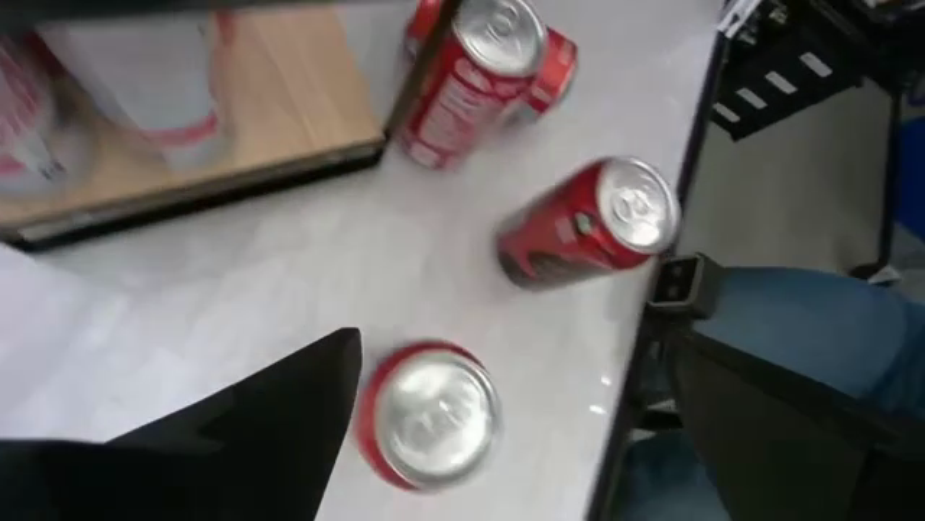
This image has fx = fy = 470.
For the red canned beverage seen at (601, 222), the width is 6cm.
